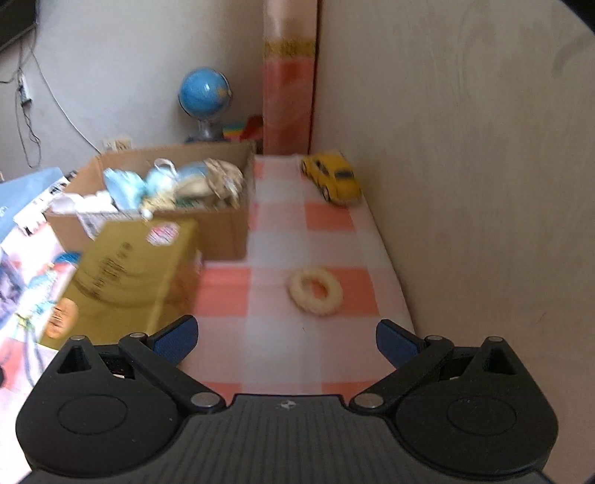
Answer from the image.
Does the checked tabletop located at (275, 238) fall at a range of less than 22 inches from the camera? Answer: Yes
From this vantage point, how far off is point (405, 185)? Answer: 245 millimetres
